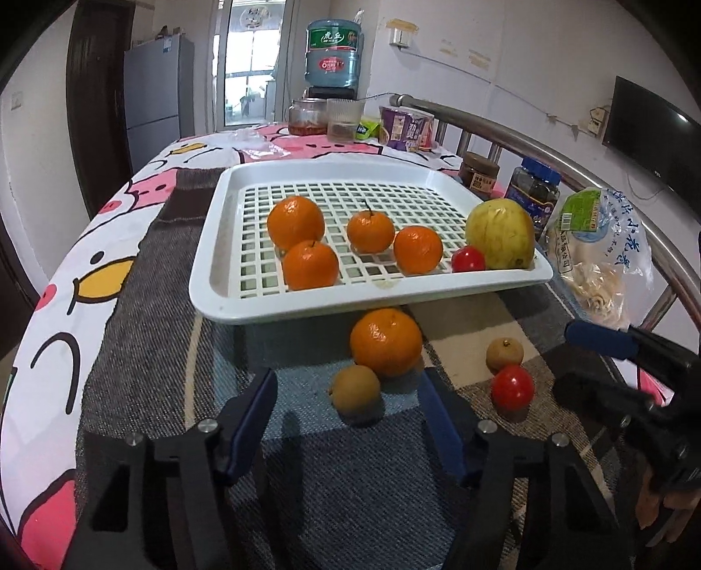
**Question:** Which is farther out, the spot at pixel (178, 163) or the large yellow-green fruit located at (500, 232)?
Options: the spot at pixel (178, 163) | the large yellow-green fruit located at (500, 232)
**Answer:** the spot at pixel (178, 163)

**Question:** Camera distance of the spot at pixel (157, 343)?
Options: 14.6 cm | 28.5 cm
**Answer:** 14.6 cm

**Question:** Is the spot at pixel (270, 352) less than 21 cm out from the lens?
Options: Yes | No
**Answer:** Yes

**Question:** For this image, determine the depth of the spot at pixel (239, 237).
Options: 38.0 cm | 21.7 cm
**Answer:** 21.7 cm

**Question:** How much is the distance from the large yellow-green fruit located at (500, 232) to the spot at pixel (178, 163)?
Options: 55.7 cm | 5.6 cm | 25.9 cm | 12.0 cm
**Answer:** 55.7 cm

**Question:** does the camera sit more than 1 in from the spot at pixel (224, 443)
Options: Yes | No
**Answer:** Yes

